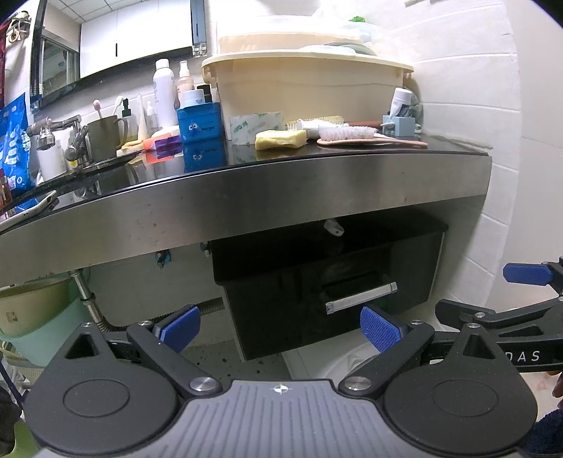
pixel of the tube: 401,103
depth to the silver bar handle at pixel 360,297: 43.9 cm
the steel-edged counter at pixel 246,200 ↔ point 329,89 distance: 32.4 cm
